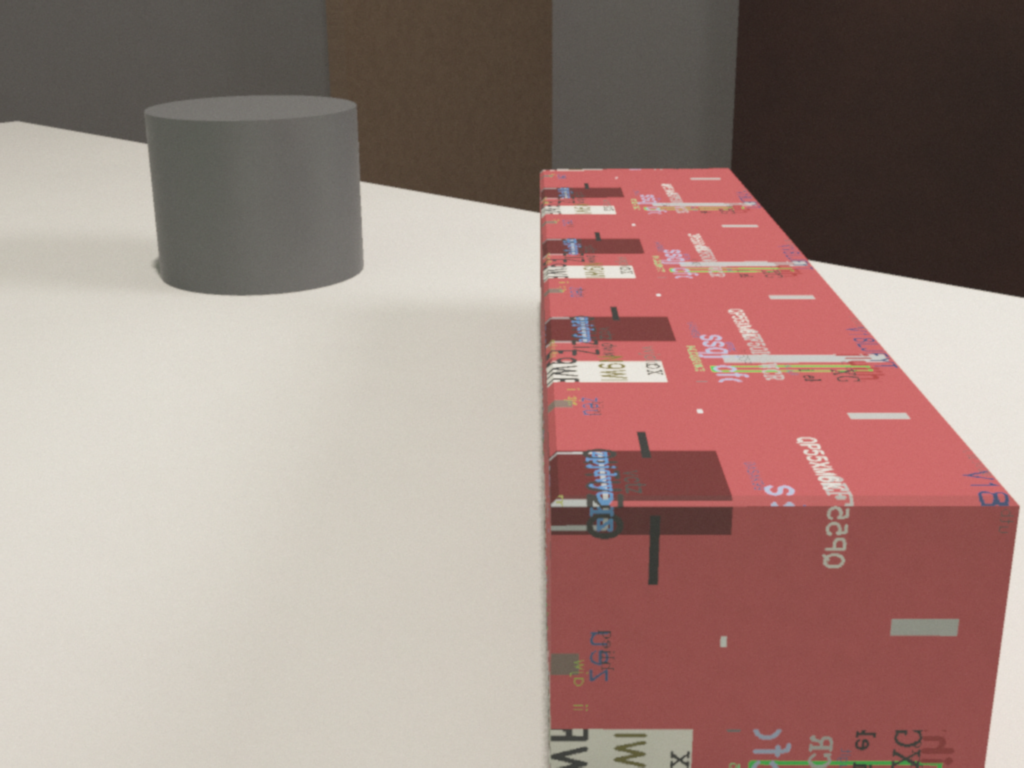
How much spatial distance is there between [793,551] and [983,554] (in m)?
0.019

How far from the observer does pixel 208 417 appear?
252 millimetres

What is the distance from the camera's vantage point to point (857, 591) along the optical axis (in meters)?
0.129

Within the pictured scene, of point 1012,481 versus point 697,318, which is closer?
point 697,318

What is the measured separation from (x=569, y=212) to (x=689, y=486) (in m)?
0.139

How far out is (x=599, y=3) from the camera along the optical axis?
116.71 inches

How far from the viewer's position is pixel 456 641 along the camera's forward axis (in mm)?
171

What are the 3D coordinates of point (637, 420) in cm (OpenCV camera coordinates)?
(1.4, 0.4, 14.7)

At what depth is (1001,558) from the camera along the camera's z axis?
12.8cm

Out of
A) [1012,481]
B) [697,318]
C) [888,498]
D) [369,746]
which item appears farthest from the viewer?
[1012,481]

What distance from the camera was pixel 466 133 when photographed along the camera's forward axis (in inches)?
95.55

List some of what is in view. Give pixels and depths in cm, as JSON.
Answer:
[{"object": "cylinder", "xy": [256, 193], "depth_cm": 33.0}]

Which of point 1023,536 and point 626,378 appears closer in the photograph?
point 626,378

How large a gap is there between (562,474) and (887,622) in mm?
37

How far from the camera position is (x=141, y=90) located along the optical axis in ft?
10.332

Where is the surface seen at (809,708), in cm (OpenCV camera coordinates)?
(3.1, 3.4, 13.4)

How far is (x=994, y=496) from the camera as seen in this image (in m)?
0.126

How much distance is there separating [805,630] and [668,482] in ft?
0.068
